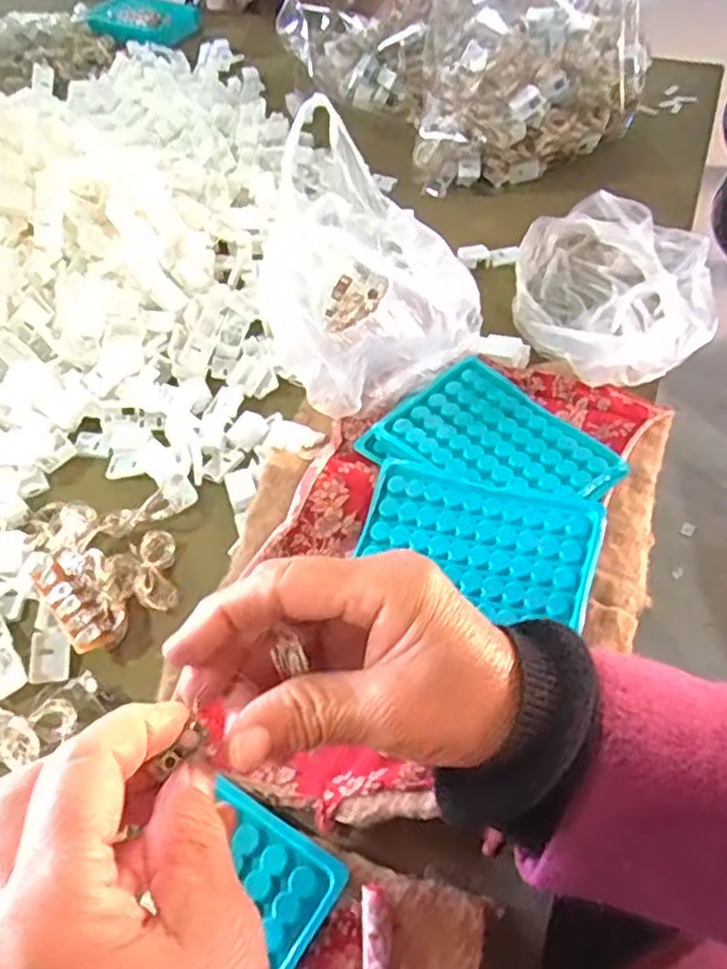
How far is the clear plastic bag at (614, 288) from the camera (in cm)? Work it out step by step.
Endpoints: (512, 303), (716, 303)
Actual span ~ 15.2 cm
Span in pixels = 716 - 512 = 204 px
Focal length ~ 720 px
Depth = focal length * actual span / span in pixels = 720 * 15.2 / 204 = 53.6 cm
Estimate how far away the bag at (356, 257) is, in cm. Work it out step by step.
Endpoints: (293, 121), (477, 350)
Actual span ~ 19.4 cm
Span in pixels = sqrt((477 - 293)**2 + (350 - 121)**2) = 294 px
Depth = focal length * actual span / span in pixels = 720 * 19.4 / 294 = 47.5 cm
